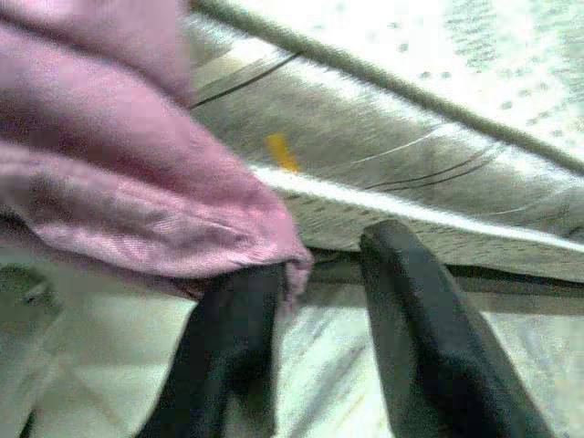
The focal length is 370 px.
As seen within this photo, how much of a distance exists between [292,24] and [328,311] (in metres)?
0.541

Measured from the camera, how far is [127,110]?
0.222 feet

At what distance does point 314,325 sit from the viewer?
604 mm

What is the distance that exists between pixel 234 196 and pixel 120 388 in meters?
0.475

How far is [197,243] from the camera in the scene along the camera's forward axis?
0.070 m

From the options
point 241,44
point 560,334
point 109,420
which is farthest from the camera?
point 560,334

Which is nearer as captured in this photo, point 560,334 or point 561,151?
point 561,151

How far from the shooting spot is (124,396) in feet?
1.496

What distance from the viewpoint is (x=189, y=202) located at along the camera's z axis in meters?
0.073

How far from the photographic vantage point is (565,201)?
260 millimetres

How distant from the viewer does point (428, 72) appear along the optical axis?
0.551ft

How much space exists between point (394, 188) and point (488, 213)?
0.293 ft

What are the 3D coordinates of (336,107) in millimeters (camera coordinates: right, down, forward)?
(19, -46, 159)

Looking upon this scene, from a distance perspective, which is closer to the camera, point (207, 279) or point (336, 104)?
point (207, 279)

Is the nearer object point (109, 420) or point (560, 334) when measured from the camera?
point (109, 420)

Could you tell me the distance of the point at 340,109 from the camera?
161mm

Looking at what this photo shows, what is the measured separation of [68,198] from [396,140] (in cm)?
14.9

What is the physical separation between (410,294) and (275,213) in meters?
0.032

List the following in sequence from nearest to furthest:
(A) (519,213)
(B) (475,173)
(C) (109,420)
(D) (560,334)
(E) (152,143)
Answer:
1. (E) (152,143)
2. (B) (475,173)
3. (A) (519,213)
4. (C) (109,420)
5. (D) (560,334)

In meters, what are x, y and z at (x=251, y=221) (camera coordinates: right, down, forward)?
(-0.008, 0.001, 0.075)

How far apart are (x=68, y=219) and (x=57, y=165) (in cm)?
1.1

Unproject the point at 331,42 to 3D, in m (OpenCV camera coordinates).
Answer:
(0.015, -0.066, 0.142)

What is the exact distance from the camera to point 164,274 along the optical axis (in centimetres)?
7.1
